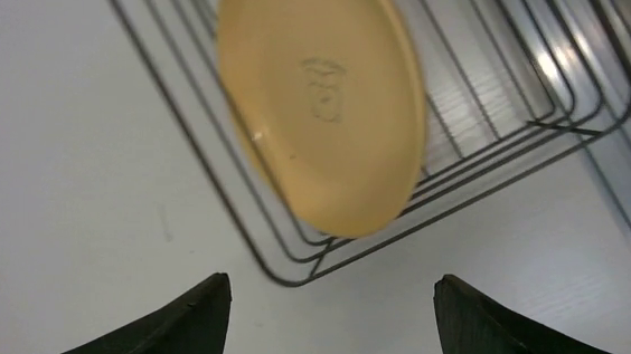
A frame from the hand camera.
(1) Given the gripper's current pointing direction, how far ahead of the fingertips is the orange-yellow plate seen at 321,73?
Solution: 0.182 metres
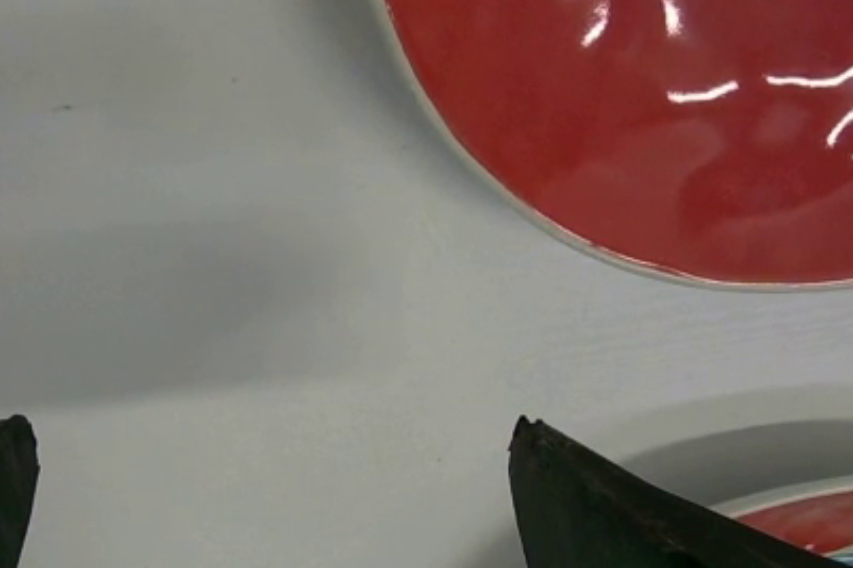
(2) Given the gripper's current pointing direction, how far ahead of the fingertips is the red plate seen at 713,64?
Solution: 0.070 metres
